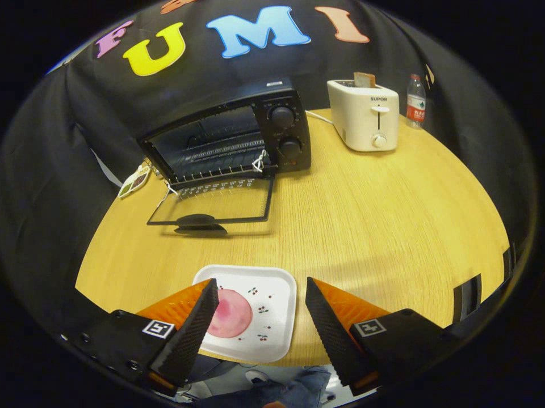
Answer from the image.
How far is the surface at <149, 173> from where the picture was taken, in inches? The surface at <149, 173> is at a depth of 23.3 inches.
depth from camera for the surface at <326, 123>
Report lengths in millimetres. The surface at <326, 123> appears at a camera distance of 482 millimetres.
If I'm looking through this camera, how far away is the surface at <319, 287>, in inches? Relative to the camera, the surface at <319, 287> sits at a depth of 4.8 inches.
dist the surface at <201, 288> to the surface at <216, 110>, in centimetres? A string stretched from the surface at <201, 288> to the surface at <216, 110> would measure 28.5 centimetres.
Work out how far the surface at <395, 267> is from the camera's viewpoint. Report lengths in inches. Measured from the camera, the surface at <395, 267> is 7.6 inches away.
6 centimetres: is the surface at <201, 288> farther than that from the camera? Yes.
